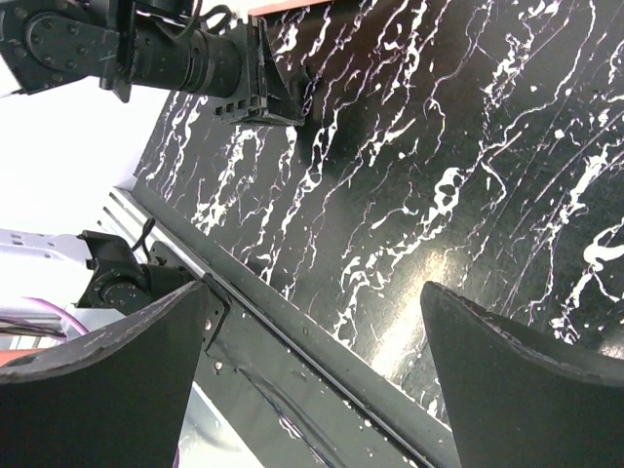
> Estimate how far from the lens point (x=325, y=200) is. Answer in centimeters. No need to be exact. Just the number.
43
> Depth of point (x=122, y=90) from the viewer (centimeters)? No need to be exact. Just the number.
32
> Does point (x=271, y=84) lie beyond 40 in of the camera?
nope
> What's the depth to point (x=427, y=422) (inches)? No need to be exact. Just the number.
13
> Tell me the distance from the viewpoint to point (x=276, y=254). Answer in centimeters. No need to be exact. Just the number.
46
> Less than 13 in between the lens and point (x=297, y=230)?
nope
